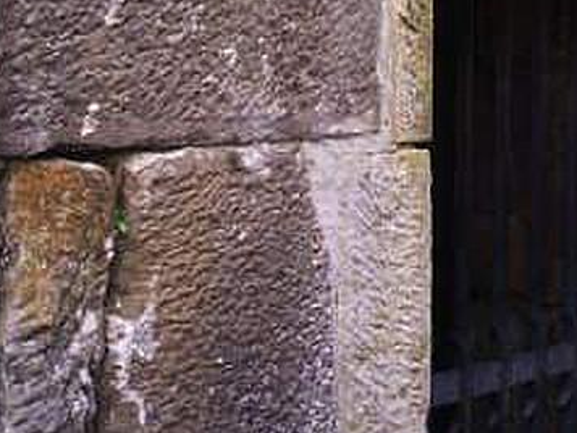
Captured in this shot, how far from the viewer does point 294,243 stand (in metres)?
1.91

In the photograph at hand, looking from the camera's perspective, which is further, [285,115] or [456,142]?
[456,142]

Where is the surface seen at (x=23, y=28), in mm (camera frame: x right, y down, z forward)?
(-301, -215, 1614)

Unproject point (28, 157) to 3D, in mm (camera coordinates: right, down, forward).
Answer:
(-298, -69, 1639)

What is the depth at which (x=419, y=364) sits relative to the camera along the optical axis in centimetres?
208

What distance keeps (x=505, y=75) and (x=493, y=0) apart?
0.52ft

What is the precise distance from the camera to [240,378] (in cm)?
186

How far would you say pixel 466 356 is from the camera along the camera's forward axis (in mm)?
2666

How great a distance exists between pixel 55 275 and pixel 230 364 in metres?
0.29

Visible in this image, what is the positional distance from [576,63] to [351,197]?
1135 mm

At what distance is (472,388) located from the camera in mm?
2679

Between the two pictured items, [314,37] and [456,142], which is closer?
[314,37]

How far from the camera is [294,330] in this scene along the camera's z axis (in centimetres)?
192

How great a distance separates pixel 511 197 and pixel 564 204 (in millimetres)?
132

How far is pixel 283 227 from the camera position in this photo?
1.89 metres

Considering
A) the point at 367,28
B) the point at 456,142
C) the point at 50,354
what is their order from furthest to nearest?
the point at 456,142
the point at 367,28
the point at 50,354

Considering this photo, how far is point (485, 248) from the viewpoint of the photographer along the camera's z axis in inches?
116

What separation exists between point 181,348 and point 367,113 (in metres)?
0.44

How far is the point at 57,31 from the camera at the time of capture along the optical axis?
64.7 inches

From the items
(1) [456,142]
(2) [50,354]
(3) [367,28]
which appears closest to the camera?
(2) [50,354]

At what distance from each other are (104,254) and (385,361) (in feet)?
1.69

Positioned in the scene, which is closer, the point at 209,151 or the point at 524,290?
the point at 209,151

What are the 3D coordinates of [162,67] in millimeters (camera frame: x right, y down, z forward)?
(-155, -185, 1741)
